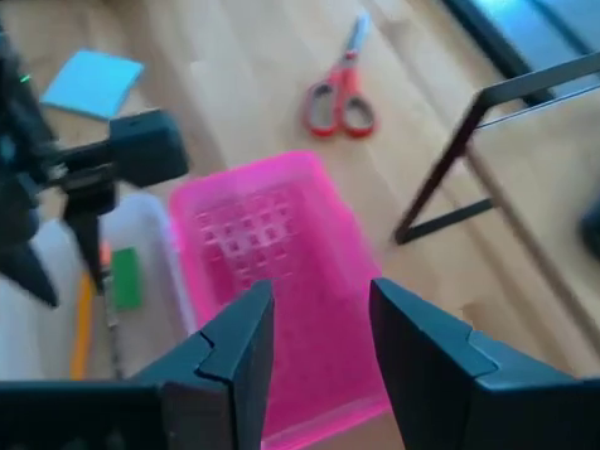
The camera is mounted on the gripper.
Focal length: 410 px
Input: Depth ordering question: the spot at (391, 190) in front of the spot at (23, 347) relative to the camera? Return a boolean.
Output: false
Input: Order the spot at (173, 327) and the spot at (409, 430) by distance to the camera: which is closest? Reply in plain English.
Output: That's the spot at (409, 430).
Input: Between the spot at (23, 347) and the spot at (173, 327), how far is it? In meters, please. Reply in plain English.
Output: Around 0.114 m, point to point.
Input: I want to know how far the spot at (532, 308) is from the camera. In meters, please. Reply in plain English.
Output: Around 0.346 m.
Input: Quick one: depth of the spot at (593, 222)? In meters, please. Reply in plain English.
Output: About 0.198 m from the camera.
Input: Estimate the real-world distance between the spot at (409, 430) and the spot at (593, 222). In meters, please. Reply in plain English.
Output: That's roughly 0.171 m.
